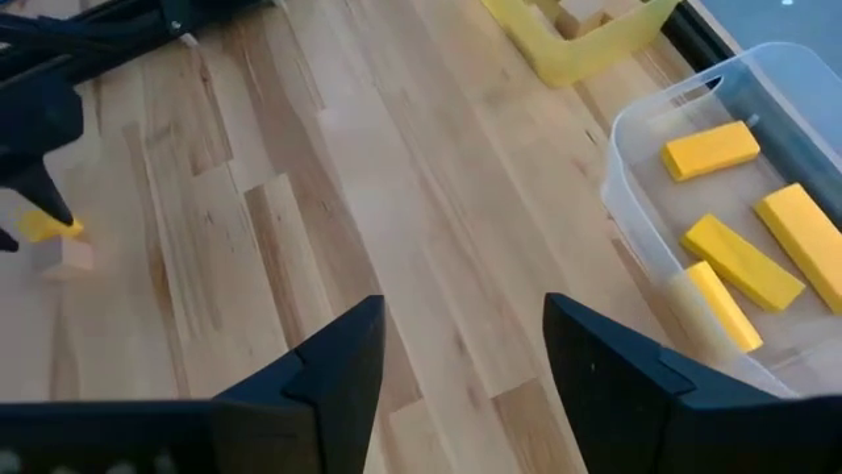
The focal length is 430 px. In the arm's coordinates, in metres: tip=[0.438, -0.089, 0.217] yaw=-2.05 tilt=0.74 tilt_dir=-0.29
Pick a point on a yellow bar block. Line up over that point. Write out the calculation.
Yellow bar block: pixel (741, 263)
Where the gripper would land: (494, 369)
Error right in the image ≈ 0.174 m
Error up in the image ≈ 0.067 m
Image right, in the arm's axes = (cos(yaw), sin(yaw)) = (cos(-2.05), sin(-2.05)) = (-0.461, -0.887)
Image up, in the arm's axes = (-sin(yaw), cos(yaw)) = (0.887, -0.461)
Move = error right · image right + error up · image up = 0.174 · (-0.461, -0.887) + 0.067 · (0.887, -0.461) = (-0.021, -0.185) m
Target = tip + move = (0.438, -0.089) + (-0.021, -0.185) = (0.417, -0.274) m
Distance to move = √((-0.021)² + (-0.185)²) = 0.186 m
Lined up to begin with (within 0.02 m)? 0.186 ≥ 0.02, so no
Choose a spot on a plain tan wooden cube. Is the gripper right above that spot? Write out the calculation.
Plain tan wooden cube: pixel (62, 254)
Where the gripper would land: (494, 369)
Error right in the image ≈ -0.370 m
Error up in the image ≈ 0.098 m
Image right, in the arm's axes = (cos(yaw), sin(yaw)) = (cos(-2.05), sin(-2.05)) = (-0.461, -0.887)
Image up, in the arm's axes = (-sin(yaw), cos(yaw)) = (0.887, -0.461)
Move = error right · image right + error up · image up = -0.370 · (-0.461, -0.887) + 0.098 · (0.887, -0.461) = (0.257, 0.283) m
Target = tip + move = (0.438, -0.089) + (0.257, 0.283) = (0.695, 0.194) m
Distance to move = √(0.257² + 0.283²) = 0.382 m
Lined up (within 0.02 m)? 0.382 ≥ 0.02, so no
